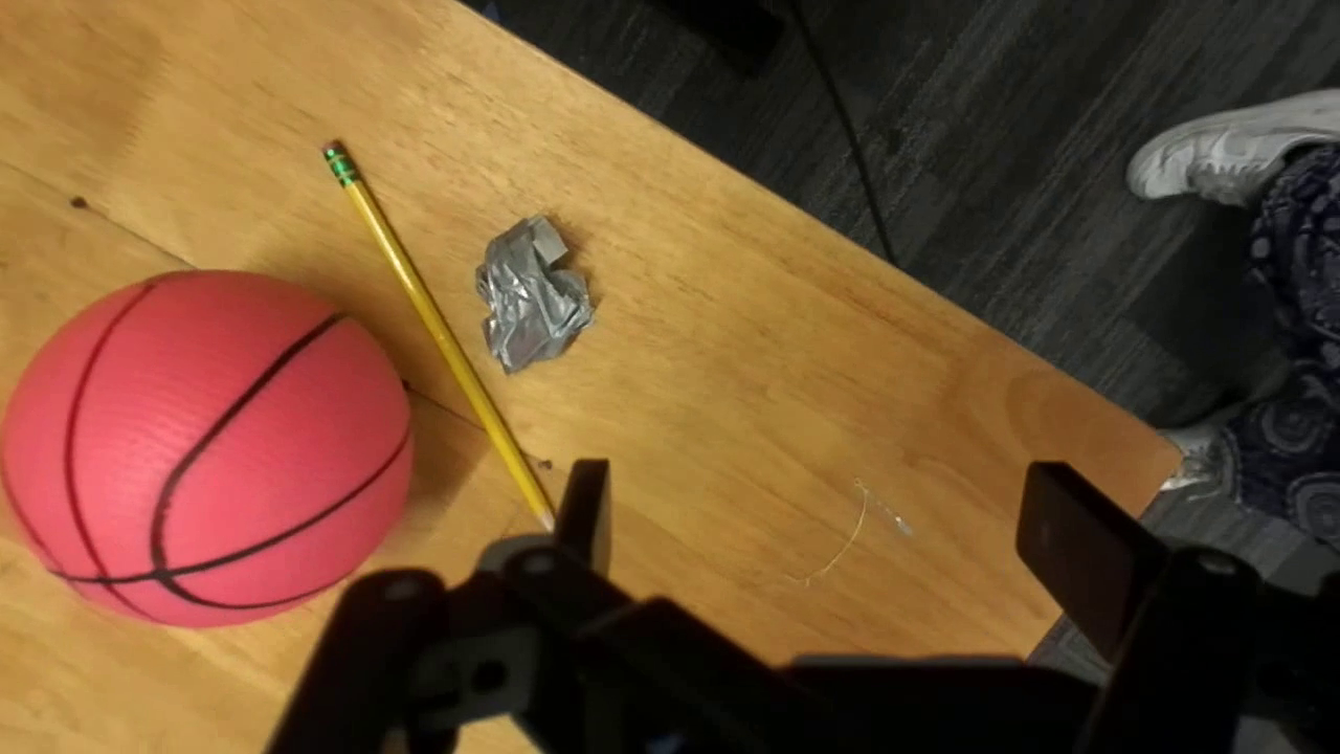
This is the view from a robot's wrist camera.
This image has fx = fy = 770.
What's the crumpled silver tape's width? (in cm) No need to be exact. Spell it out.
Four centimetres.
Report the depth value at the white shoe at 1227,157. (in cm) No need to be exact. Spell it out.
Ninety-eight centimetres.
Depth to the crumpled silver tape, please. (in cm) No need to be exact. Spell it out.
Twenty-nine centimetres.
